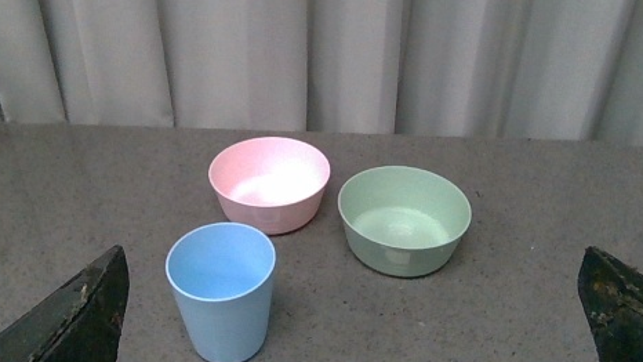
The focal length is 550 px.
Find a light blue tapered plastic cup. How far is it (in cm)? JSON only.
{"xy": [221, 263], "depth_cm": 42.8}
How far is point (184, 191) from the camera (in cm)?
59.1
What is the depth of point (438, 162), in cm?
64.2
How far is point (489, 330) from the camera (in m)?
0.432
